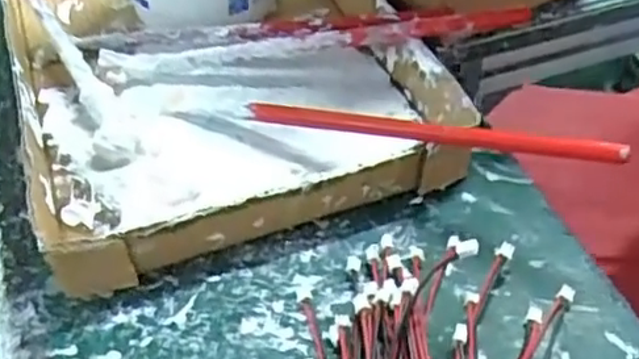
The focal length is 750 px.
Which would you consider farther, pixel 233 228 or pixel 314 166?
pixel 314 166

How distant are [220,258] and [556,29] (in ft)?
0.969

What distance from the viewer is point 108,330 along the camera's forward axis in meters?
0.358

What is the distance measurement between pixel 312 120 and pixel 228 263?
9.3 centimetres

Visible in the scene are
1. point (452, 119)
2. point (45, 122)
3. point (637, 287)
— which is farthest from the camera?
point (637, 287)

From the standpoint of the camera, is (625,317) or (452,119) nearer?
(625,317)

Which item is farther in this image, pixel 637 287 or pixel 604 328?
pixel 637 287

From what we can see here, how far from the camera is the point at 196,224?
0.365 m

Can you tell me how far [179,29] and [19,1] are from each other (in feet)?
0.406

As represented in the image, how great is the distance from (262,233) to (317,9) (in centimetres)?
21.5

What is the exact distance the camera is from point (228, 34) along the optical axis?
48.7 centimetres

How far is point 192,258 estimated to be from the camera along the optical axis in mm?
384

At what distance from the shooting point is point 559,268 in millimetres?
376

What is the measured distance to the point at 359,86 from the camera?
48.0cm

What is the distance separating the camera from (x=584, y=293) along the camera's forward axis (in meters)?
0.362

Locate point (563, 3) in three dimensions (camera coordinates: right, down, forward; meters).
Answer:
(0.168, -0.122, 0.519)

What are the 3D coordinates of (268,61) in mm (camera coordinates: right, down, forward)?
(-32, -76, 479)

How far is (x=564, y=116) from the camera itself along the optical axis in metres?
1.061

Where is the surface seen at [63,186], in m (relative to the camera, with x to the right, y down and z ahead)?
(-0.144, 0.004, 0.424)

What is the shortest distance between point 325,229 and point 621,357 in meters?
0.153

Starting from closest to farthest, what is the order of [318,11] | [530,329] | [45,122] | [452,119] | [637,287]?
[530,329], [452,119], [45,122], [318,11], [637,287]

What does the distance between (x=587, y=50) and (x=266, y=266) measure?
0.315 meters

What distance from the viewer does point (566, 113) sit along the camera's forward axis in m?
1.061
